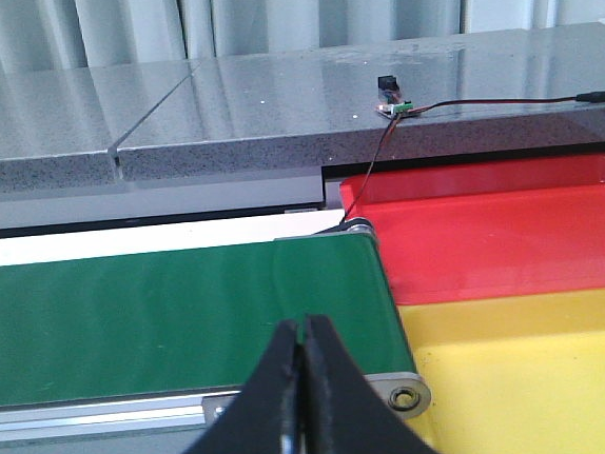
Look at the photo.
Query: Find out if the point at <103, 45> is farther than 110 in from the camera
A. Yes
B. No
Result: B.
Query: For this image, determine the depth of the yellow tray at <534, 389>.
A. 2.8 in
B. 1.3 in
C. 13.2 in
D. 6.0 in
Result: C.
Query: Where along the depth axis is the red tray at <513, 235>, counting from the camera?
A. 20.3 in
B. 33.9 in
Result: A.
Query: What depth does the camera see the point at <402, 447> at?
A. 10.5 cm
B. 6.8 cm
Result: B.
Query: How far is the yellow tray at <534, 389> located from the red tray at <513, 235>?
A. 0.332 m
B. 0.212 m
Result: B.
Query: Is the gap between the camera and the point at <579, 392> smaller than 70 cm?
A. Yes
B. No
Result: A.
